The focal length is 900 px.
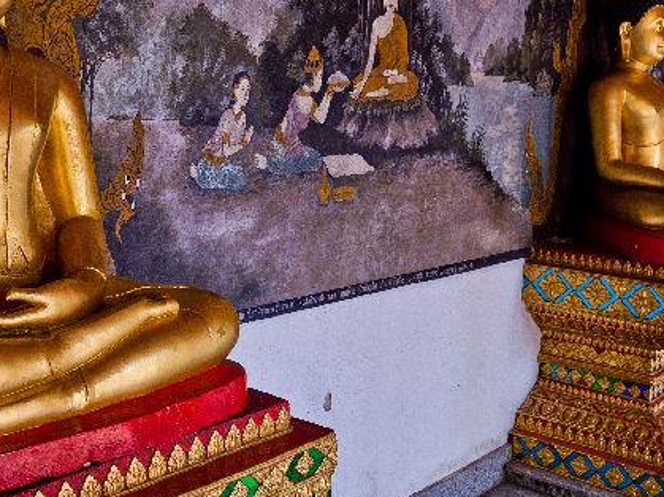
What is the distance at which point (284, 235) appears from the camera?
273 cm

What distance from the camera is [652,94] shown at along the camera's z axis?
403 centimetres

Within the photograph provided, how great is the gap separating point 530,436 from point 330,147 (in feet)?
6.17

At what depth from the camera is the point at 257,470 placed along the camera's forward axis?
1.72 meters

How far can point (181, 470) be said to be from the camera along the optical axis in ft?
5.44

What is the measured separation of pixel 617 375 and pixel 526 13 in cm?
160

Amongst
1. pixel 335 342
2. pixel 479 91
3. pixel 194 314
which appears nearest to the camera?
pixel 194 314

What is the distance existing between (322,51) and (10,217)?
51.9 inches

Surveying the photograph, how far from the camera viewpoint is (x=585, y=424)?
399 centimetres

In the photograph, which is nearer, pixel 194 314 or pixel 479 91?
pixel 194 314

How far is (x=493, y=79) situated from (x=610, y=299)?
107cm

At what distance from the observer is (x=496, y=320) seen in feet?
12.8

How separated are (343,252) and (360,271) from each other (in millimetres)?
125

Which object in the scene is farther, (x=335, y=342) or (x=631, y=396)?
(x=631, y=396)

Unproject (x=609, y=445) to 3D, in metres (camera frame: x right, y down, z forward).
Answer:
(1.15, 0.82, 3.88)

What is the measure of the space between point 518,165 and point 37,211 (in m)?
2.50

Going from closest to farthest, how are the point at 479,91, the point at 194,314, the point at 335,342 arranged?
the point at 194,314, the point at 335,342, the point at 479,91

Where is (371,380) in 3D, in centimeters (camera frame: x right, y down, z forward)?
(14, 46, 318)

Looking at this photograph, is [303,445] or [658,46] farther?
[658,46]

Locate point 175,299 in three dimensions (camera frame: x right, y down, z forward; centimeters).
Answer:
(-30, 10, 171)

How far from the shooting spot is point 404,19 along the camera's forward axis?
10.2 ft

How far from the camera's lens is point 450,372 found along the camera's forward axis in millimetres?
3630

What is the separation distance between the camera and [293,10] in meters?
2.66
